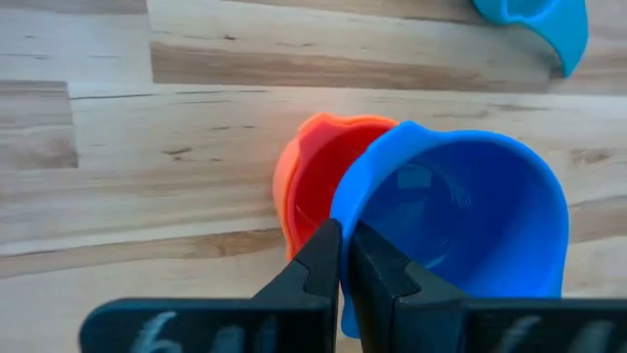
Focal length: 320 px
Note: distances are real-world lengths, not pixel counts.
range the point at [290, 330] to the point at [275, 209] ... 16.9cm
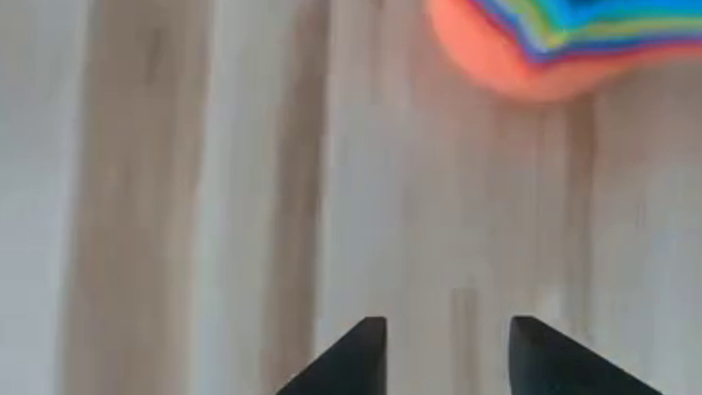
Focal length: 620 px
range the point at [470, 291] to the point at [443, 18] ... 9.3cm
